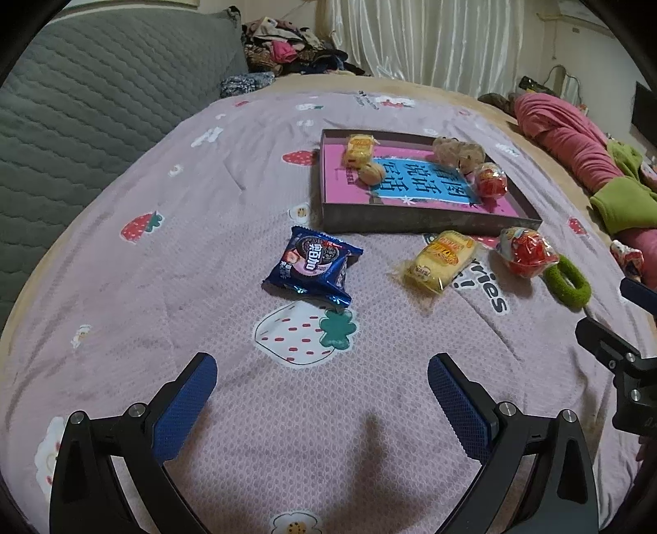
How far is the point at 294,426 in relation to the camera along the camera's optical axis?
0.457 ft

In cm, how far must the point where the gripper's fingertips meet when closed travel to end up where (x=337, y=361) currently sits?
4.5

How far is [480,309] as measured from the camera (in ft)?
0.64

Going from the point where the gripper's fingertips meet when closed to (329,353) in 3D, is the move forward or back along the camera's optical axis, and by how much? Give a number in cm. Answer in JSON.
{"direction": "forward", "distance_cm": 4.3}

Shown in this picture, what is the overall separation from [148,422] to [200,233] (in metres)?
0.23

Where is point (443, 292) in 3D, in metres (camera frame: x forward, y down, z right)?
(0.210, 0.010, 0.106)

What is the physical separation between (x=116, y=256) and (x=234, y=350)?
0.21 m

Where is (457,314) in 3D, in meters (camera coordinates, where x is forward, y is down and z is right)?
(0.194, 0.028, 0.113)

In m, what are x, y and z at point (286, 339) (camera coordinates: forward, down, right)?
(0.178, 0.042, -0.027)

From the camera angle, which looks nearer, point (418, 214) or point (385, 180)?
point (418, 214)

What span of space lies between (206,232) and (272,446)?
0.22m

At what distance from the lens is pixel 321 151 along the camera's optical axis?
1.096ft

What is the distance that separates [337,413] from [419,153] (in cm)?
42.8

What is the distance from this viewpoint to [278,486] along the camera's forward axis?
0.11 meters

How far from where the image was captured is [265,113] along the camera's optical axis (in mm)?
513

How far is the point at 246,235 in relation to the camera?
9.81 inches

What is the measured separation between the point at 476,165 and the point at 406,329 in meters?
0.31

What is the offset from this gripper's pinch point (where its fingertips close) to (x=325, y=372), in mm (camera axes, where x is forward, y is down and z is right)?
(34, 27, 1)

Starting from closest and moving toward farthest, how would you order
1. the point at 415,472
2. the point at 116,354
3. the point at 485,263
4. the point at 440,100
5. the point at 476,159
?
1. the point at 415,472
2. the point at 116,354
3. the point at 485,263
4. the point at 476,159
5. the point at 440,100

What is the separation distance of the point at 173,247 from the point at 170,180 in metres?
0.17

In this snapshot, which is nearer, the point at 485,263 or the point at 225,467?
the point at 225,467

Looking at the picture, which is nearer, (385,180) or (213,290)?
(213,290)

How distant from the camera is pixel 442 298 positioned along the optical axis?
0.20 m

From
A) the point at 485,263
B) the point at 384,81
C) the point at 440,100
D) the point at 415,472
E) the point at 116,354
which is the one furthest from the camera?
the point at 384,81

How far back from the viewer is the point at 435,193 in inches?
12.15

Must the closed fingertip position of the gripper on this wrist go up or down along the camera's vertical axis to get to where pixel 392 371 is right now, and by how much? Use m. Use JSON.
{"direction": "down", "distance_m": 0.028}

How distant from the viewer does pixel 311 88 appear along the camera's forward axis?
2.673ft
